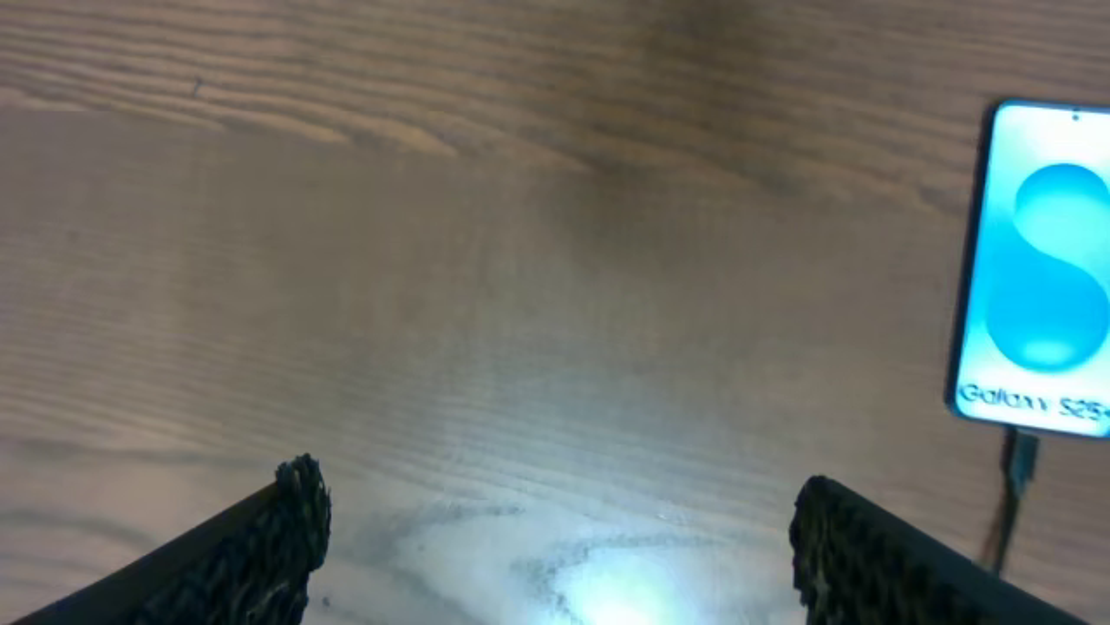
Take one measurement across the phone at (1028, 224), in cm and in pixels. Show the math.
True size ≈ 15.8 cm
Endpoints: (1028, 101), (1028, 426)
Apparent size = 426 - 101 = 325 px
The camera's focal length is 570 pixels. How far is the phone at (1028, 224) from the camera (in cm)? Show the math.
Distance from the camera = focal length × true size / apparent size = 570 × 15.8 / 325 = 27.7 cm
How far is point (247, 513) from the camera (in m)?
0.078
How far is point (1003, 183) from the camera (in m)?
0.273
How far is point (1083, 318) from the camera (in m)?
0.268
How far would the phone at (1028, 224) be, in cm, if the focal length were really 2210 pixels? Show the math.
Distance from the camera = focal length × true size / apparent size = 2210 × 15.8 / 325 = 107.4 cm
